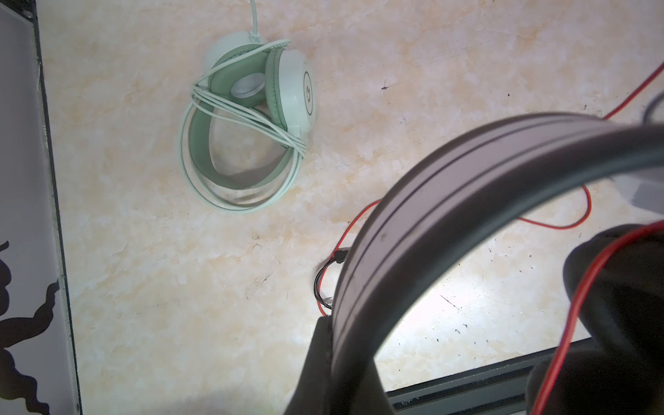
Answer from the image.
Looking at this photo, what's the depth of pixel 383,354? about 13.1 in
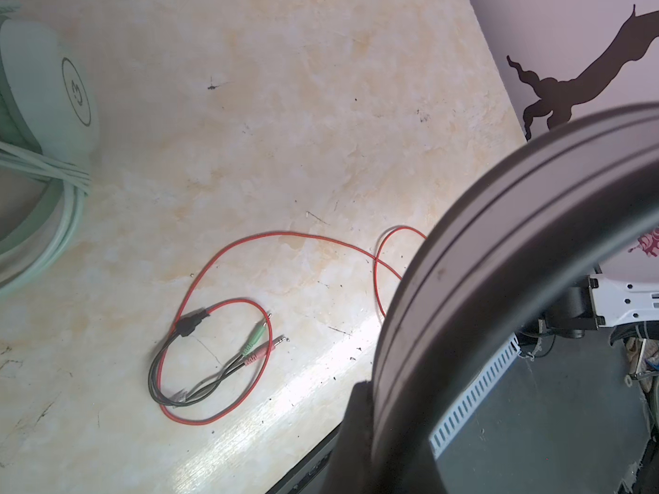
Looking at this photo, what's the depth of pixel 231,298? about 14.8 in
